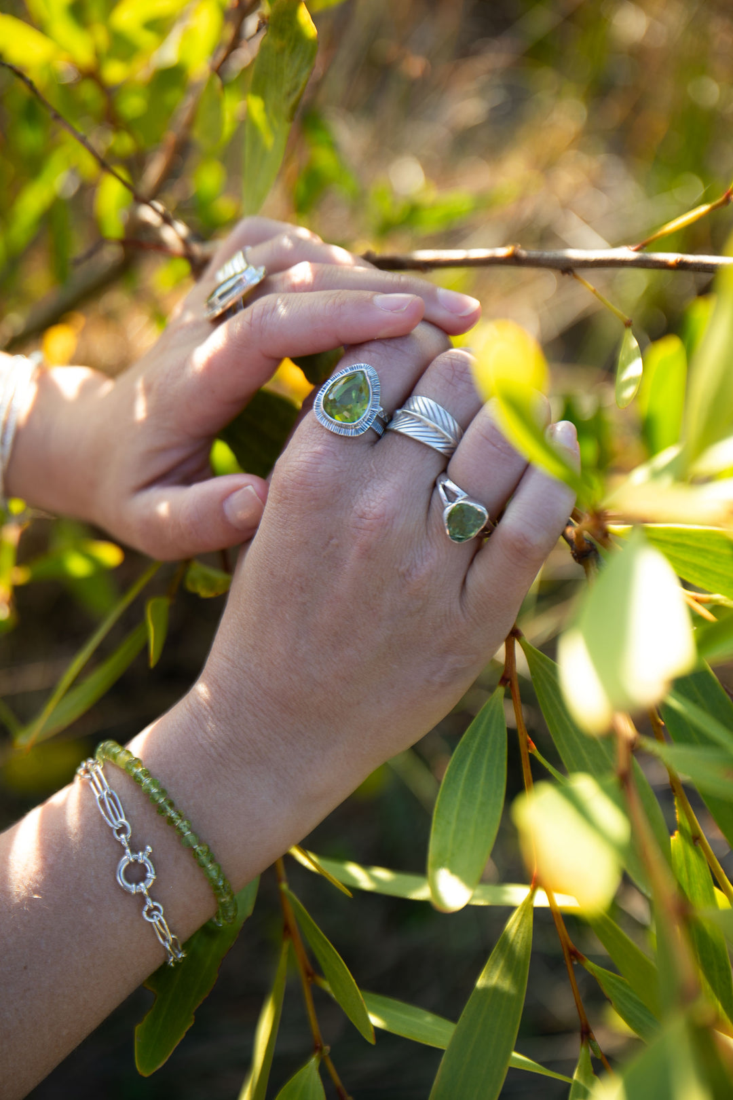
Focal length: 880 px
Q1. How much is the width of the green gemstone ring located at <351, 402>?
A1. roughly 2.0cm

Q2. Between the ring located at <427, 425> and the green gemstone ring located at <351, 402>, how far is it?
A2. roughly 2.2cm

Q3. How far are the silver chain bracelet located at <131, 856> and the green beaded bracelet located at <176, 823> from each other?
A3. roughly 1.5cm

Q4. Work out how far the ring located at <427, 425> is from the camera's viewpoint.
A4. roughly 24.3cm

